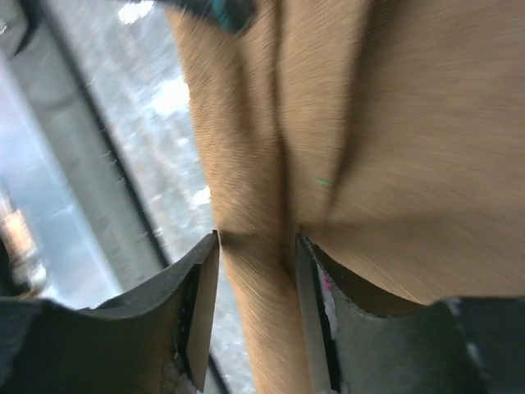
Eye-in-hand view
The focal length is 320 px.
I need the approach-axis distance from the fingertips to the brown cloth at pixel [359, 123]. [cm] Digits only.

1.9

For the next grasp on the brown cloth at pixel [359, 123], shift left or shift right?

right

